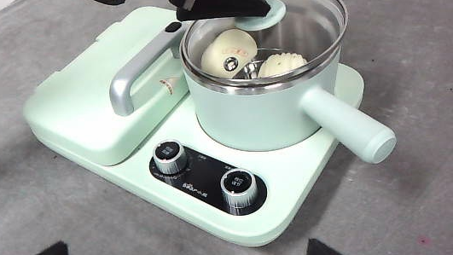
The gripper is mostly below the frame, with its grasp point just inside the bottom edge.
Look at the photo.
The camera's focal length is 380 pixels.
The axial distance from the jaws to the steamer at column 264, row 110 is 24.0cm.
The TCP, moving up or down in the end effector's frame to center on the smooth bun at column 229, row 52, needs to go 3.1cm up.
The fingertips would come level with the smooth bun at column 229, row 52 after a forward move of 32.1cm.
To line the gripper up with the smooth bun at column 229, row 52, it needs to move 4.5cm to the right.
